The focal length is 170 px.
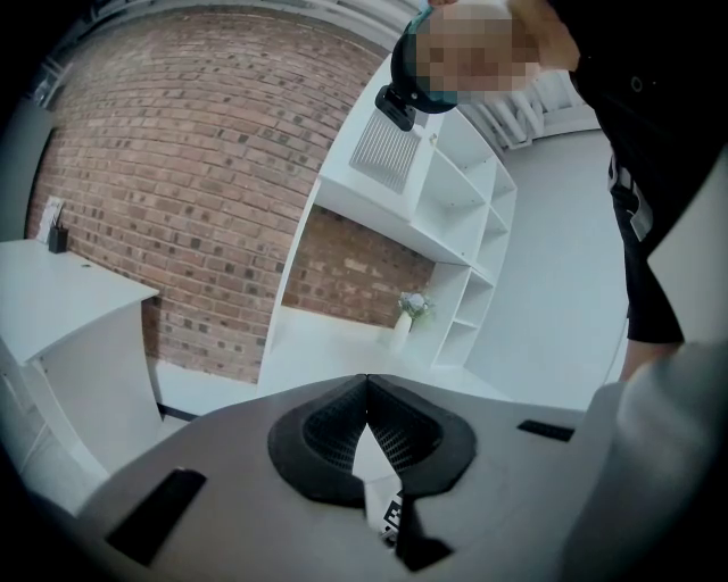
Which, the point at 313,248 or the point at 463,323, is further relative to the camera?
the point at 463,323

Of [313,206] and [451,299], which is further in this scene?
[451,299]

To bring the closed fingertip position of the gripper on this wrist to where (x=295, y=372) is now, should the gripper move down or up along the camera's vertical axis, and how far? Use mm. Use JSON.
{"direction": "down", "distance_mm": 174}

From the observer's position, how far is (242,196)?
0.54 metres

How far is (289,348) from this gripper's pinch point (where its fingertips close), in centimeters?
49.2

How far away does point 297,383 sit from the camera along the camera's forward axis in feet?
1.25

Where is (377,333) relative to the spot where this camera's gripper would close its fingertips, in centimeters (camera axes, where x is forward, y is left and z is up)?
(72.2, -6.0, -17.3)

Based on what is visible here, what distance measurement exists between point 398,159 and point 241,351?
0.98m

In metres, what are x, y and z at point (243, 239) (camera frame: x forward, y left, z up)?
(0.586, 0.472, 0.194)

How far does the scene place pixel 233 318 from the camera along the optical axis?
24.81 inches

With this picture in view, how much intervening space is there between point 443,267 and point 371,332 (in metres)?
0.49

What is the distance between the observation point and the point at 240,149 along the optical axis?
0.48 metres

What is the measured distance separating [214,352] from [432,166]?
1248mm

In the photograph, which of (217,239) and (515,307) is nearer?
(217,239)

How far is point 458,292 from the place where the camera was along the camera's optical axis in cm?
71.5

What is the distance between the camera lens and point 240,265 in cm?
60.2

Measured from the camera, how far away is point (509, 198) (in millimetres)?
792

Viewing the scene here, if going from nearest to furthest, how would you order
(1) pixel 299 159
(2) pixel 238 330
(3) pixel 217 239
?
(3) pixel 217 239
(1) pixel 299 159
(2) pixel 238 330

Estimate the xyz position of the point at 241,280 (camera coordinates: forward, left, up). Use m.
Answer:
(0.616, 0.497, 0.032)

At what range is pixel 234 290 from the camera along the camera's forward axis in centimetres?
61.1

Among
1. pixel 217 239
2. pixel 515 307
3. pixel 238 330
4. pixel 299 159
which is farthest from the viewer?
pixel 515 307

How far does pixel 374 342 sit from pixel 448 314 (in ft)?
1.23

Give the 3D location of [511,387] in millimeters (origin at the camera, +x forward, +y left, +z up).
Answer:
(634, -746, -501)

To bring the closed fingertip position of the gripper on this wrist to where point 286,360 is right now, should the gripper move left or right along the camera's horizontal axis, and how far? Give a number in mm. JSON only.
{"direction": "left", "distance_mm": 228}

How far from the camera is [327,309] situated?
78.4 cm

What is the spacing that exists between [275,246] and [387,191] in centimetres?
47.8

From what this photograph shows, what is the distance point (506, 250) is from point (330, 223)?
0.97 meters
